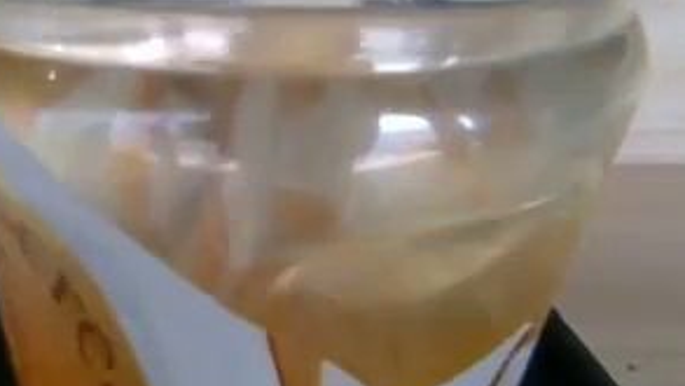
The z-distance from the camera to the spot at (651,232) is 35.2 cm.
The distance from the camera to the spot at (669,38) is 38.2 cm.
The camera's distance to the spot at (667,73) comes out to 39.1 cm.
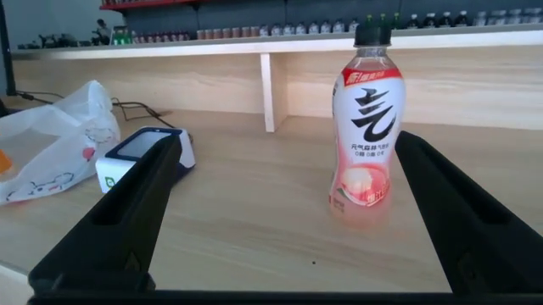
The z-distance from the camera to the spot at (217,260) is 29.3 cm.
The distance from the camera to the spot at (250,158) is 48.1 cm.
The camera's distance to the spot at (311,116) comes out to 62.6 cm.
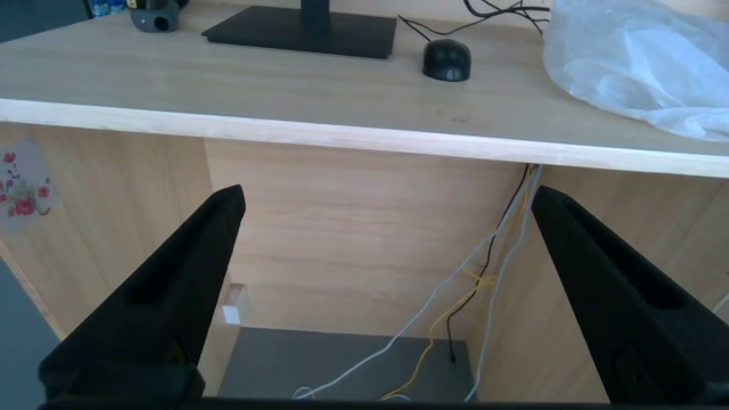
The z-distance from the camera to the spot at (666,106) is 31.5 cm.
The distance from the camera to the spot at (386,138) is 28.0 cm.
The camera's distance to the spot at (44,242) comes out to 43.0 cm.
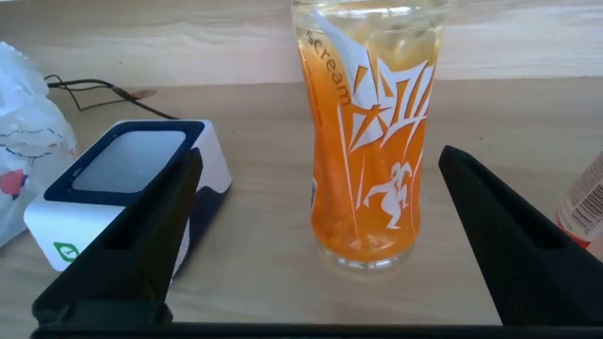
The z-distance from the camera to the spot at (122,296) is 6.5 cm.
The distance from the camera to the spot at (584,289) is 6.3 cm.
The camera's distance to the spot at (519,133) comes out to 30.8 cm.
